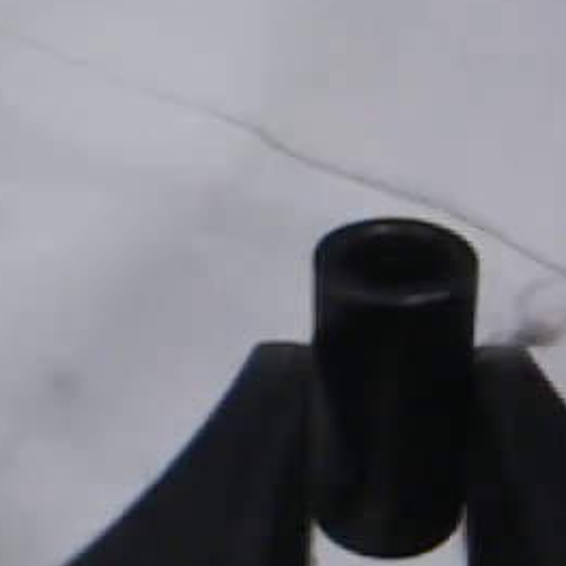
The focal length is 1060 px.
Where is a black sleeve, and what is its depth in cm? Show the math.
Position in the image: (390, 347)
Edges: (395, 218), (395, 558)
Apparent span = 558 − 218 = 340 px
Real span ≈ 3.6 cm
Distance from the camera = focal length × real span / apparent span = 1060 × 3.6 / 340 = 11.2 cm
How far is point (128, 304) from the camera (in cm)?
59.6
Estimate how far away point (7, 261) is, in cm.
59.8
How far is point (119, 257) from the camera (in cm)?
63.6
